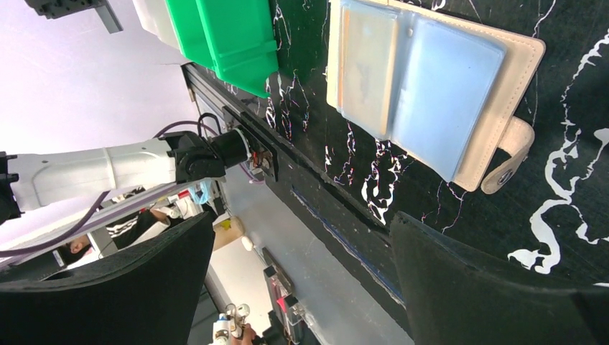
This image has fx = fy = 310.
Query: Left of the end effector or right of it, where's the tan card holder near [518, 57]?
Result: Right
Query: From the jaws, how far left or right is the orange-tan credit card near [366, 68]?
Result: Right by 5.1 cm
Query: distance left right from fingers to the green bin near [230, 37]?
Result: Left by 7.1 cm
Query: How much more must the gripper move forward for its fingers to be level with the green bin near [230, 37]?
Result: 23.1 cm
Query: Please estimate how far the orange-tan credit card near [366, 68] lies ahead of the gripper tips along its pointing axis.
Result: 13.5 cm
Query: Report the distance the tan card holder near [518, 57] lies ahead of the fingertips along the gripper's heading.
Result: 6.5 cm
